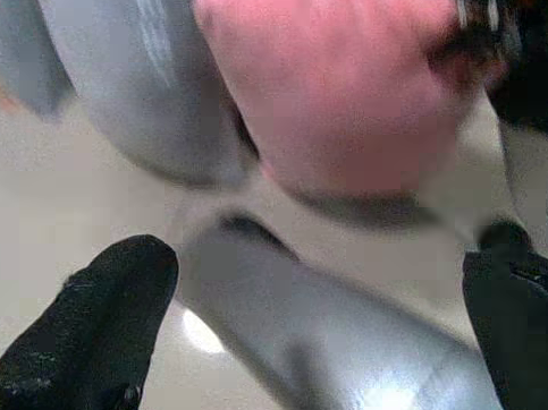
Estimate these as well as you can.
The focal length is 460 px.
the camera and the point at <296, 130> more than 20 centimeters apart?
yes
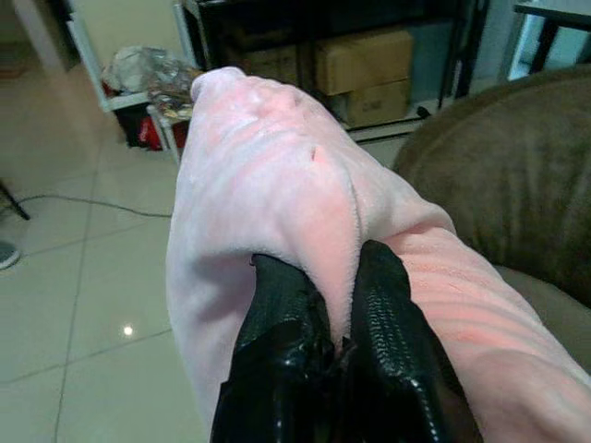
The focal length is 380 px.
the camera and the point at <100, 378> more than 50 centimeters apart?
yes
